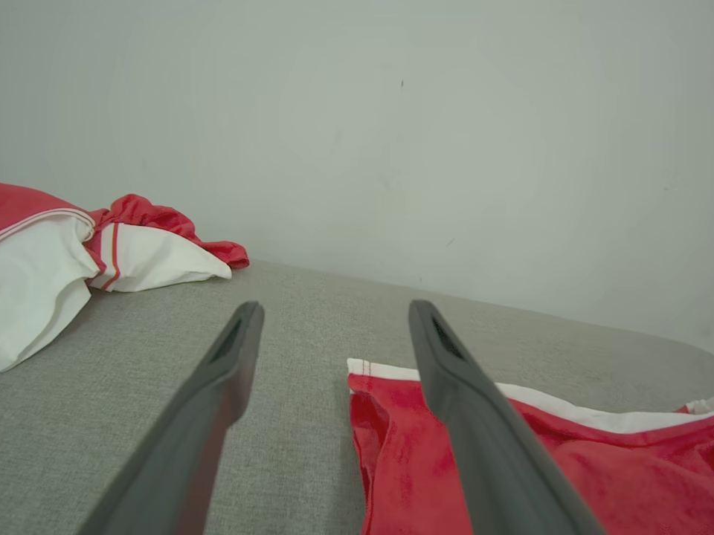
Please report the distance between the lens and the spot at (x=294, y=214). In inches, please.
That's 26.2 inches.
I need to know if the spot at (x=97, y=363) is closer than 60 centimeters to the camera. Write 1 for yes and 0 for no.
1
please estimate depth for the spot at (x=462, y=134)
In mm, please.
About 639 millimeters from the camera.
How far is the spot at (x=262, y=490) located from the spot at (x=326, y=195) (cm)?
Estimated: 52.7 centimeters.
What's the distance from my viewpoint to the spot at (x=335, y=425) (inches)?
Approximately 9.3 inches.
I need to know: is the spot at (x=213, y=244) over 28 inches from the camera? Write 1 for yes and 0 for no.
0
